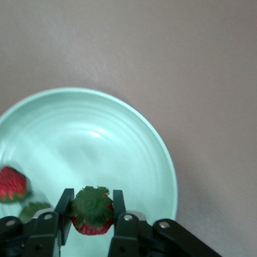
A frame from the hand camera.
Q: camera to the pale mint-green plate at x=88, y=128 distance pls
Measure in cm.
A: Roughly 21.6 centimetres from the viewpoint.
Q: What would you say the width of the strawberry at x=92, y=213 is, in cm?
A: 2.8 centimetres or so.
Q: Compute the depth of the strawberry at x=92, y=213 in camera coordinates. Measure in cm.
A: The camera is 12.9 centimetres from the strawberry at x=92, y=213.
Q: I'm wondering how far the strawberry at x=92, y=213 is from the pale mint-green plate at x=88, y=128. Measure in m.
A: 0.103 metres or so.
